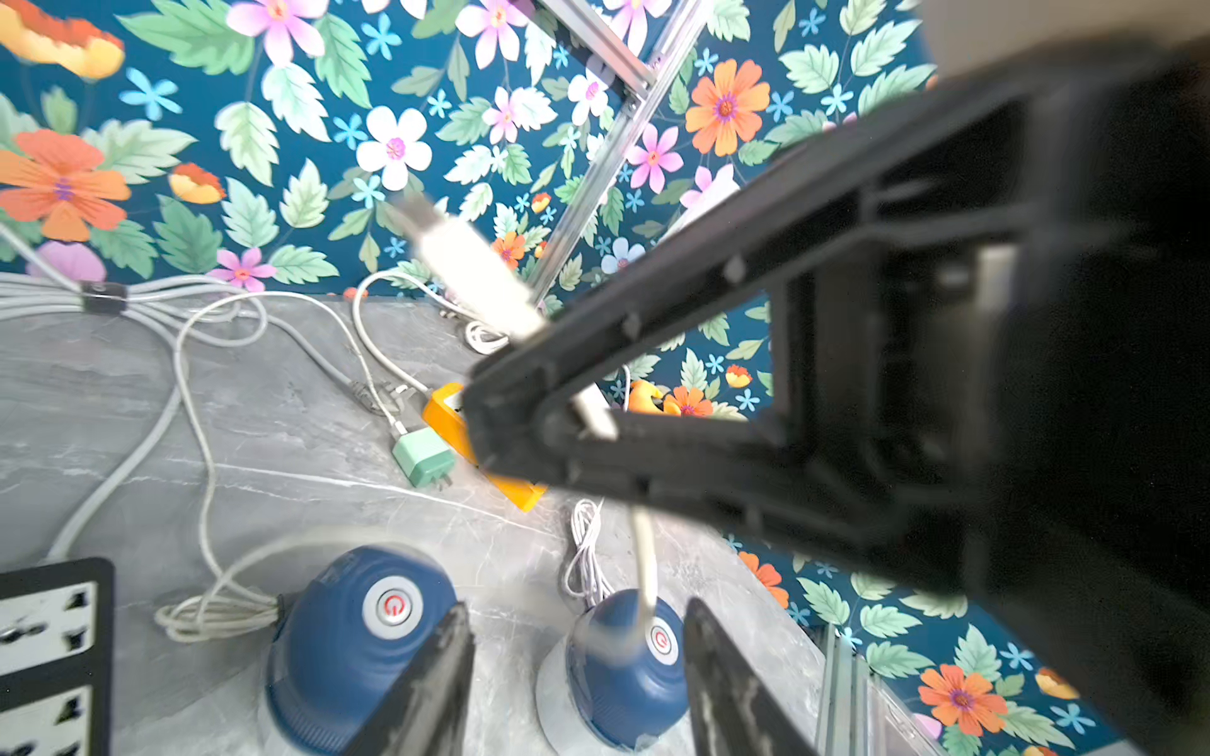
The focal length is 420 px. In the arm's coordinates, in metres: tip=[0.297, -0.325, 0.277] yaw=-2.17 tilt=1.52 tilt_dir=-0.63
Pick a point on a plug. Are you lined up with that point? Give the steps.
Plug: at (422, 452)
Going straight down, the gripper lands at: (585, 619)
Error right in the image ≈ -0.042 m
Error up in the image ≈ 0.263 m
Image right, in the arm's axes = (cos(yaw), sin(yaw)) = (cos(-2.17), sin(-2.17)) = (-0.564, -0.826)
Image up, in the arm's axes = (-sin(yaw), cos(yaw)) = (0.826, -0.564)
Move = error right × image right + error up × image up = -0.042 × (-0.564, -0.826) + 0.263 × (0.826, -0.564) = (0.241, -0.114) m
New position = tip + move = (0.297, -0.325) + (0.241, -0.114) = (0.538, -0.439) m
Distance to move = √(0.241² + (-0.114)²) = 0.267 m
Lined up (within 0.02 m)? 0.267 ≥ 0.02, so no
